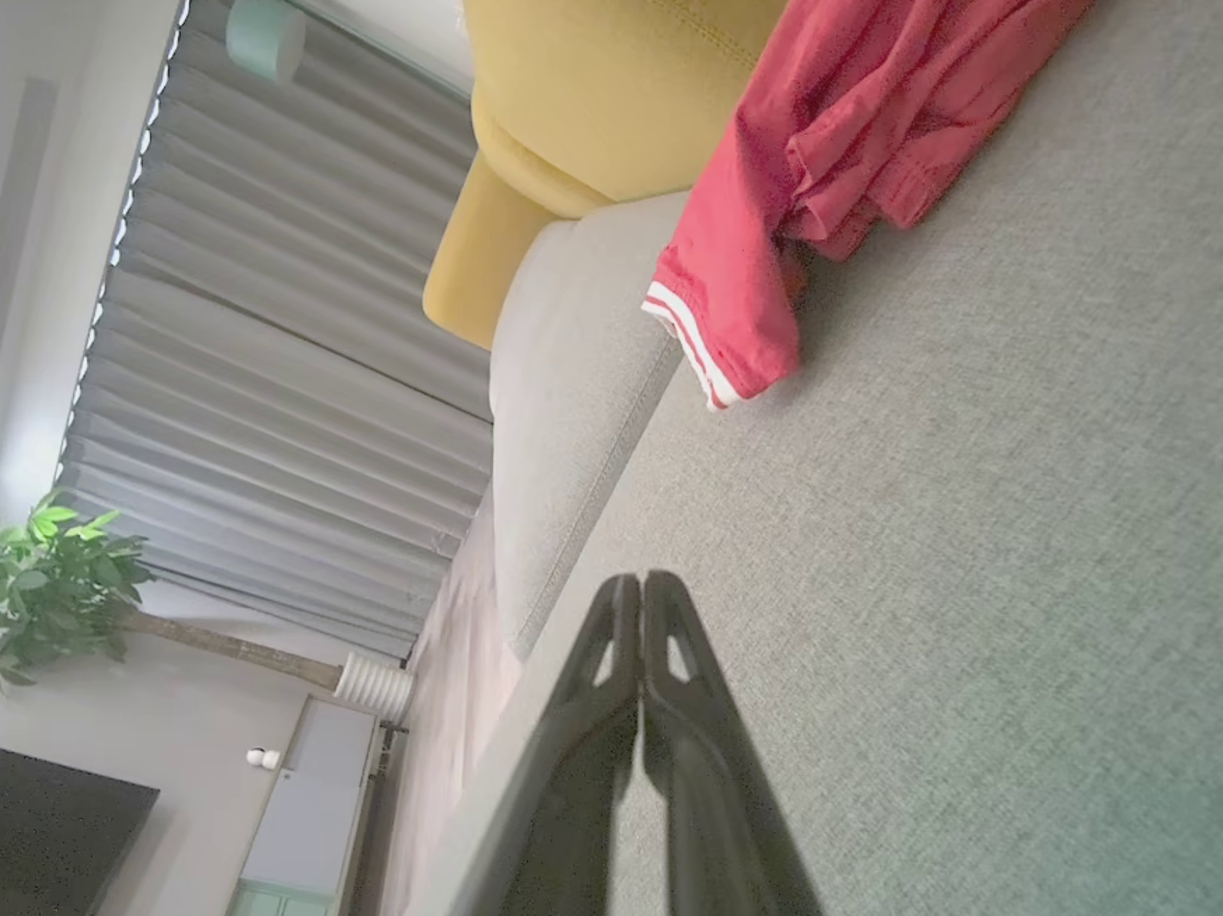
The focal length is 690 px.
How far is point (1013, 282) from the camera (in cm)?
19.4
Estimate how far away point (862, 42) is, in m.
0.23
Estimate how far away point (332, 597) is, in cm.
420.5
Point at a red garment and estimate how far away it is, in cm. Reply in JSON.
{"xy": [897, 62], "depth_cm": 20.8}
